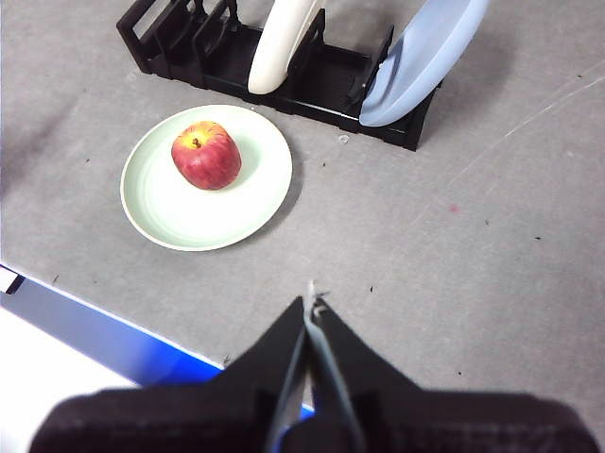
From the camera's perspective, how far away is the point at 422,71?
37.8cm

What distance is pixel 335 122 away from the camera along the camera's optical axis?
1.754 ft

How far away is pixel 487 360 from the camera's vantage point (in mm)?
408

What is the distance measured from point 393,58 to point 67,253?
458 millimetres

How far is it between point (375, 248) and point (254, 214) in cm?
14.2

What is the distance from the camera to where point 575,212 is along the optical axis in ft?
1.53

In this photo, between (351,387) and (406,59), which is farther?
(406,59)

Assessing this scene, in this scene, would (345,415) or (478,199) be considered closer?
(345,415)

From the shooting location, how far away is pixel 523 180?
48.7 centimetres

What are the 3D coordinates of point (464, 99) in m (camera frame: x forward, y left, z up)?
(0.543, -0.196, 0.160)

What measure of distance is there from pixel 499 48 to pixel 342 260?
371 mm

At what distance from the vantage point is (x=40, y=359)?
0.43 meters

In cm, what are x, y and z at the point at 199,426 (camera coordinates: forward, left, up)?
(5.3, 1.4, -2.5)

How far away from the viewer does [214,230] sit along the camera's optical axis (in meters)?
0.48

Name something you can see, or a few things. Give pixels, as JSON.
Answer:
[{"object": "blue strip", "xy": [104, 331]}]

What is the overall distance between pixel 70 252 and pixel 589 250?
22.22 inches

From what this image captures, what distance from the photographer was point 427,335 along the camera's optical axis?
1.383ft

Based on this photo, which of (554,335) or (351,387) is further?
(554,335)
